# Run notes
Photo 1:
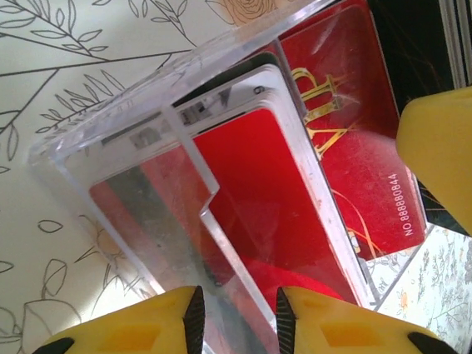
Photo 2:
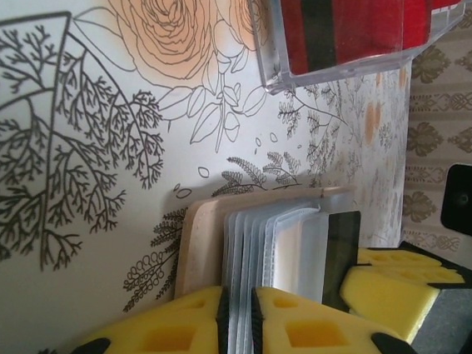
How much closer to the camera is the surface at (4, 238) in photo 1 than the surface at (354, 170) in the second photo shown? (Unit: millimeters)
180
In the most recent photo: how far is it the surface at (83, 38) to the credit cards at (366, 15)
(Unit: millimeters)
93
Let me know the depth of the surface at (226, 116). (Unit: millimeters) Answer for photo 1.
79
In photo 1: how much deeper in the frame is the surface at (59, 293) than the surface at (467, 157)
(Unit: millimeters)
23
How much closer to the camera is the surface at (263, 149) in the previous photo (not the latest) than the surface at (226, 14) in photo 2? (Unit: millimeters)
20
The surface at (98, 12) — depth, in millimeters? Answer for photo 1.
100
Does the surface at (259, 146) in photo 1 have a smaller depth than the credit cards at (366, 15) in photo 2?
Yes
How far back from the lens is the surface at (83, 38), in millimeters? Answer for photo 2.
63
